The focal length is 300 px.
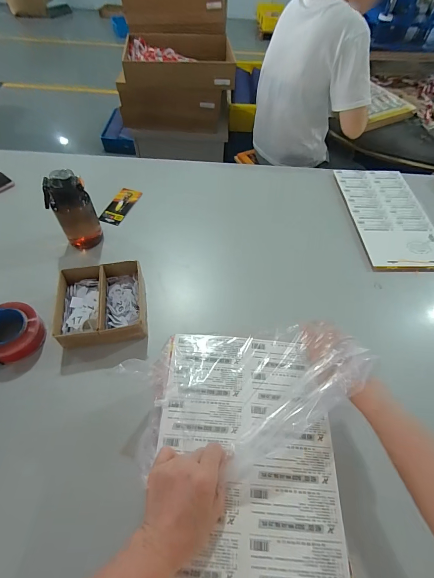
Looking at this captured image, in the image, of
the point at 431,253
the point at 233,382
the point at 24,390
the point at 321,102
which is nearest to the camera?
the point at 233,382

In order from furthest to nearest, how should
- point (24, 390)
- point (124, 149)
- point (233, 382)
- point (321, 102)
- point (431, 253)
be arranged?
point (124, 149) → point (321, 102) → point (431, 253) → point (24, 390) → point (233, 382)

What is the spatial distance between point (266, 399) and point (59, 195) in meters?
0.617

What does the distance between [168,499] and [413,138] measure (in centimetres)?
141.7

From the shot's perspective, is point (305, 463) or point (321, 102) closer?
point (305, 463)

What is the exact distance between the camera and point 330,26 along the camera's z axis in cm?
83.0

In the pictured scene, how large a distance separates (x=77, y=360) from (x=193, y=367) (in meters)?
0.314

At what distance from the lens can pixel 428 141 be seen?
1151 mm

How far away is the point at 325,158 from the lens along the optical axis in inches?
45.41

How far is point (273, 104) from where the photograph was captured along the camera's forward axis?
103.9 centimetres

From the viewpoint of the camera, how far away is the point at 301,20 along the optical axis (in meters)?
0.865

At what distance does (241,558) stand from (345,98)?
44.13 inches

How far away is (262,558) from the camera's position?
33.9 centimetres

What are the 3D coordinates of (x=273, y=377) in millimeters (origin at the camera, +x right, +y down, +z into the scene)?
(84, 133, 452)

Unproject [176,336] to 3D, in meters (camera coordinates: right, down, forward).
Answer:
(-0.067, 0.079, 0.498)

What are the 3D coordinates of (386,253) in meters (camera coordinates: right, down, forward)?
(0.458, -0.096, 0.814)

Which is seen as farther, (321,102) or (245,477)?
(321,102)

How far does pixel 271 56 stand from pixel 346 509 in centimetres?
122.4

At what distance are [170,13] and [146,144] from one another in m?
0.542

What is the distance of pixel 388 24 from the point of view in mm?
1309

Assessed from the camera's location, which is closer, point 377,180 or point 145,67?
point 377,180

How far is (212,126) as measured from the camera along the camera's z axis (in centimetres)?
143.4

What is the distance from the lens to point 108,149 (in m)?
2.182
